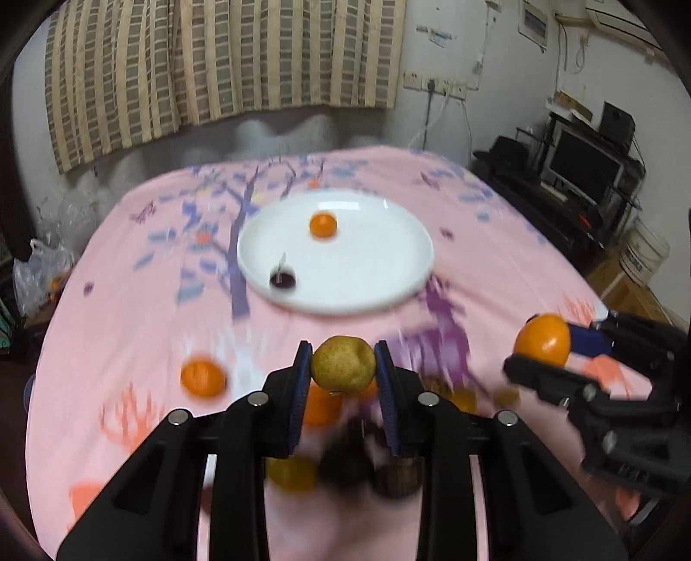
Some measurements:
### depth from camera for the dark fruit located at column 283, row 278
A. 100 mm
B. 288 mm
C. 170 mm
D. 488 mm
B.

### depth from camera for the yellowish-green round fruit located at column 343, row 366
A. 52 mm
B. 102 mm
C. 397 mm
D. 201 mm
B.

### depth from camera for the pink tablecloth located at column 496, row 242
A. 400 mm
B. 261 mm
A.

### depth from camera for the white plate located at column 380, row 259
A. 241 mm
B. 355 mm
B.

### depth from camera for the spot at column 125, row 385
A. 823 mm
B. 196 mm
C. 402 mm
B.

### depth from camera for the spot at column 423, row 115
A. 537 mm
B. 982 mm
B.

